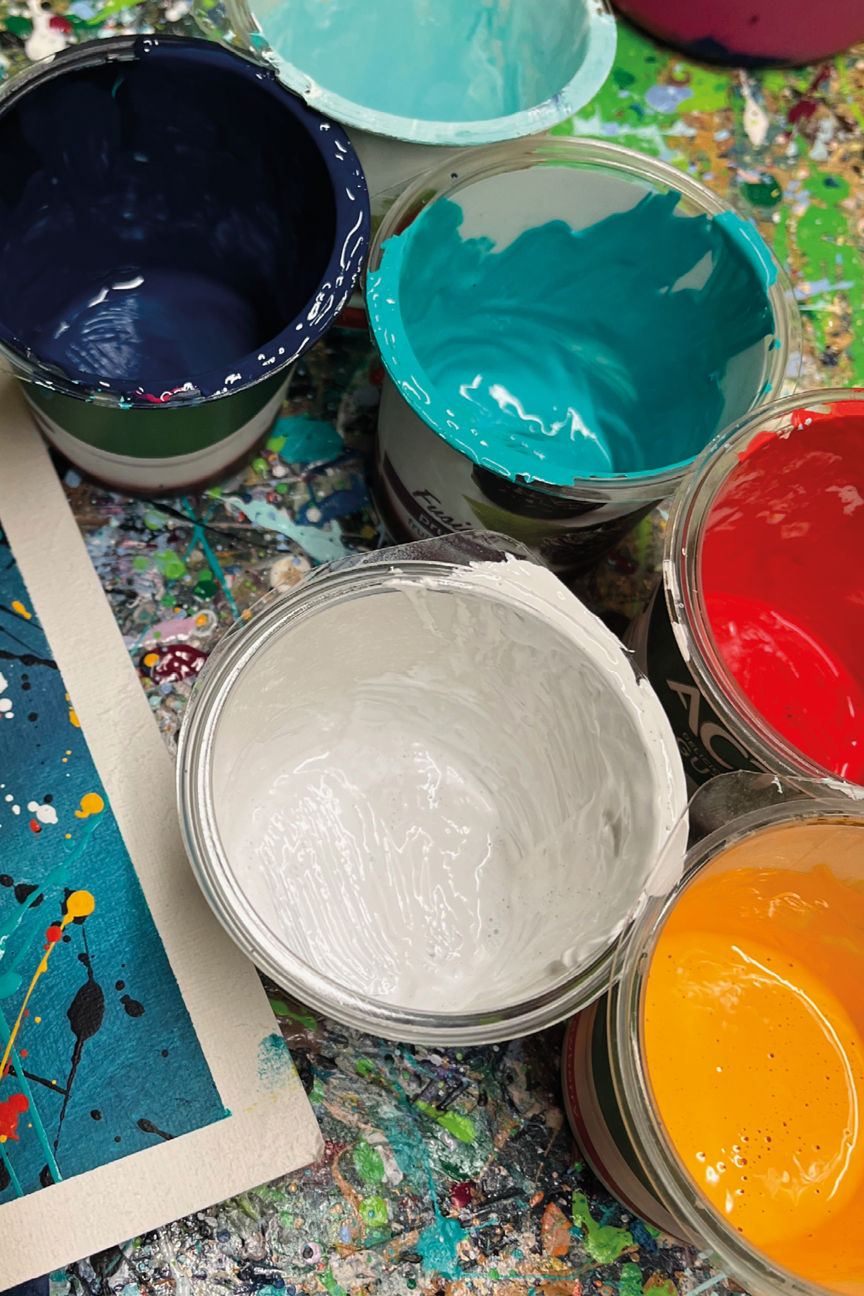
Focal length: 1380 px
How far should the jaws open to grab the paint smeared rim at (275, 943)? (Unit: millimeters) roughly 104 mm
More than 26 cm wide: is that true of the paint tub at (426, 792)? no
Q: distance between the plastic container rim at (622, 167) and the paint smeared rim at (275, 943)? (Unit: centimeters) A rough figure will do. roughly 20 cm
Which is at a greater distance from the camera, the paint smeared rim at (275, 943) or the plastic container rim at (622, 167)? the plastic container rim
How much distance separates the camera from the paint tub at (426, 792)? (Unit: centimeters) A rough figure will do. roughly 34 cm
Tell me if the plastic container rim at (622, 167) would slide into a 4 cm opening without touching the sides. no
